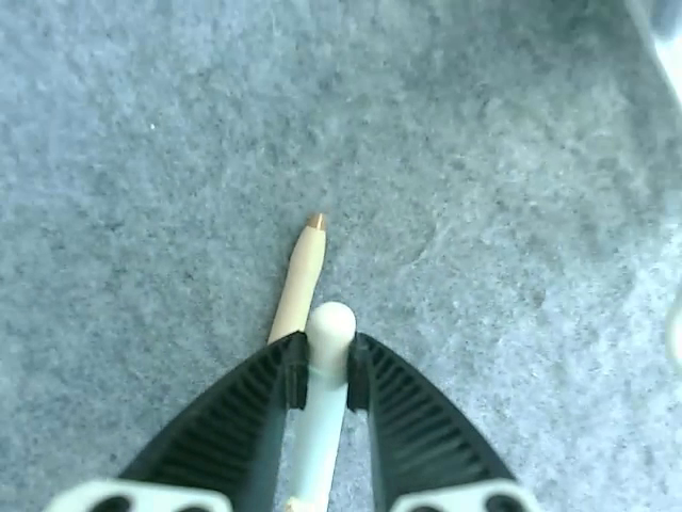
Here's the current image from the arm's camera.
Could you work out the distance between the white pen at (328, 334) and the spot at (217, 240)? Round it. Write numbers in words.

two inches

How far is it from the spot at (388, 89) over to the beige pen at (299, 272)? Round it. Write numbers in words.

three inches

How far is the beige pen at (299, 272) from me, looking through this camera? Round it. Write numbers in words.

six inches

